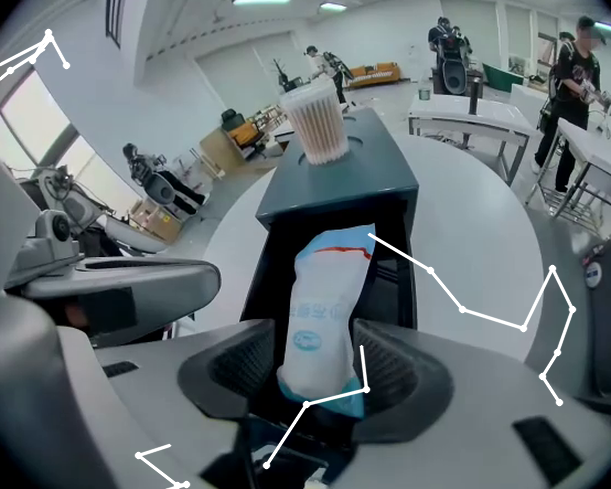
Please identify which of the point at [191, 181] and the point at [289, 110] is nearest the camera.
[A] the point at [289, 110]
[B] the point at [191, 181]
[A] the point at [289, 110]
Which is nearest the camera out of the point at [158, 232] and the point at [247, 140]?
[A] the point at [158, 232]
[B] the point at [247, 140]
[A] the point at [158, 232]
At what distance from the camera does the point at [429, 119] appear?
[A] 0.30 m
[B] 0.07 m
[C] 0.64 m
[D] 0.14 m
[C] 0.64 m
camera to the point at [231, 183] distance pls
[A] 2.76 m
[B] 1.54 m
[A] 2.76 m
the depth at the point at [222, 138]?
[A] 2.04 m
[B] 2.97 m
[B] 2.97 m
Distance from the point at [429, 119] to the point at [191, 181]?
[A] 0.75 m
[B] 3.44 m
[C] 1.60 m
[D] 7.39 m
[B] 3.44 m
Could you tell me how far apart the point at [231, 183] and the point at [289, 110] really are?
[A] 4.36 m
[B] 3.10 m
[B] 3.10 m
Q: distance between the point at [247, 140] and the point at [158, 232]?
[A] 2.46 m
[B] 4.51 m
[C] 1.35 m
[A] 2.46 m
